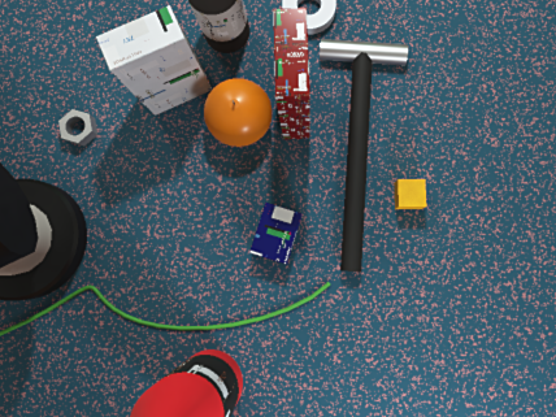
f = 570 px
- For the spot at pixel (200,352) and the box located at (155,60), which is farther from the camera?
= spot at pixel (200,352)
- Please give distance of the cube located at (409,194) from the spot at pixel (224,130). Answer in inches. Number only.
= 9.1
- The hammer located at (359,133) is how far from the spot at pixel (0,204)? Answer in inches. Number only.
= 15.5
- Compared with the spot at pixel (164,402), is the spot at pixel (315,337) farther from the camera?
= Yes.
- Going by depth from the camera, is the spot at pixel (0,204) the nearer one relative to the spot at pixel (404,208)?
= Yes.
